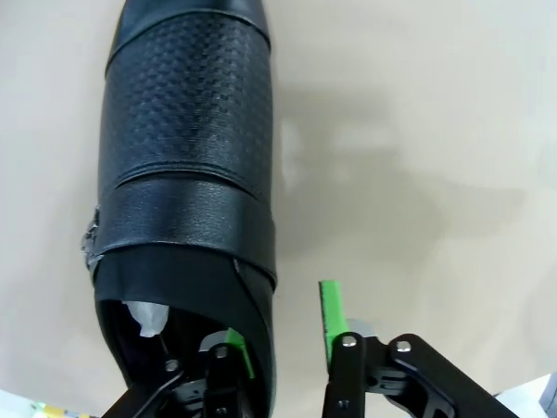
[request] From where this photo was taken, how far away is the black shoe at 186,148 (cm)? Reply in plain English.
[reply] 11 cm from the camera.
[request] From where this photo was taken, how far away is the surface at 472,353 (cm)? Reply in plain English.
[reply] 22 cm from the camera.
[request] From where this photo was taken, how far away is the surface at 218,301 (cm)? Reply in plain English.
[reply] 10 cm from the camera.
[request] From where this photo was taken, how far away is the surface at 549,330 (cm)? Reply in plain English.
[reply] 22 cm from the camera.
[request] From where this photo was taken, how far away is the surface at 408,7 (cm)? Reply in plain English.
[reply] 16 cm from the camera.
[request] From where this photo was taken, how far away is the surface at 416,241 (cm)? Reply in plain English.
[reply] 19 cm from the camera.
